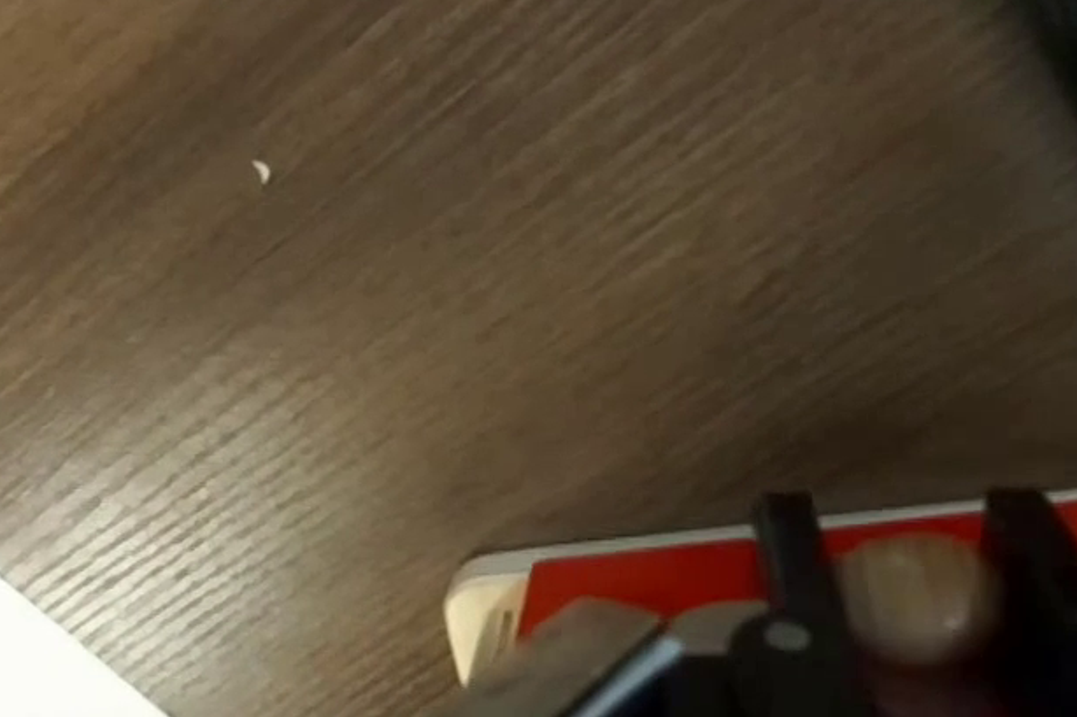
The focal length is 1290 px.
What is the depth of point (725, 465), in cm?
21.3
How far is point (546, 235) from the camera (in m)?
0.195
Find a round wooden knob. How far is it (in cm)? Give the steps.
Location: (921, 591)
Opposite edges: (907, 534), (940, 666)
Span in pixels = sqrt((940 - 907)^2 + (666 - 534)^2) = 136 px
Actual span: about 1.8 cm
Depth = focal length * actual span / span in pixels = 1290 * 1.8 / 136 = 17.1 cm
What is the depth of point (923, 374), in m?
0.203
